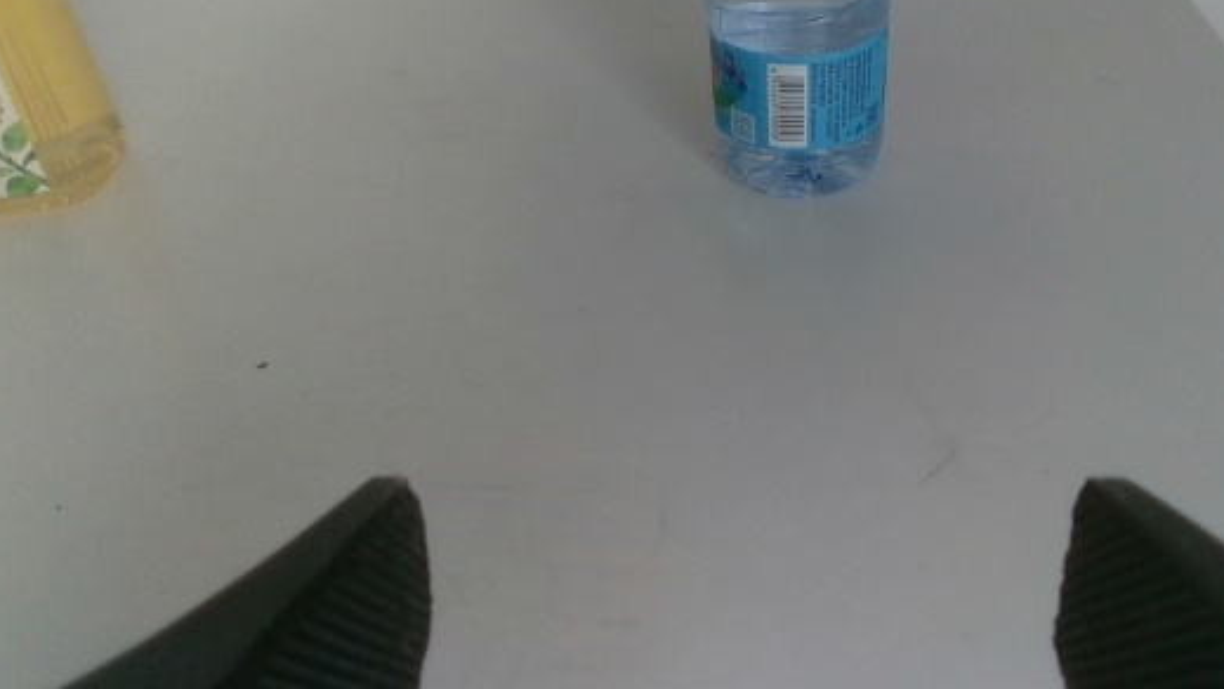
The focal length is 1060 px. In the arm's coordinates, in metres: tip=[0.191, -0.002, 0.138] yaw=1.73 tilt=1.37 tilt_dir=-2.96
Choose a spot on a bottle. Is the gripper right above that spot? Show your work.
Bottle: pixel (27, 123)
Spot straight below the gripper: below the picture
Error right in the picture ≈ -0.267 m
Error up in the picture ≈ 0.290 m
Picture right, in the arm's axes = (cos(yaw), sin(yaw)) = (cos(1.73), sin(1.73)) = (-0.159, 0.987)
Picture up, in the arm's axes = (-sin(yaw), cos(yaw)) = (-0.987, -0.159)
Move = error right × picture right + error up × picture up = -0.267 × (-0.159, 0.987) + 0.290 × (-0.987, -0.159) = (-0.244, -0.310) m
New position = tip + move = (0.191, -0.002) + (-0.244, -0.310) = (-0.053, -0.312) m
Distance to move = √((-0.244)² + (-0.310)²) = 0.395 m
Lined up (within 0.02 m)? 0.395 ≥ 0.02, so no
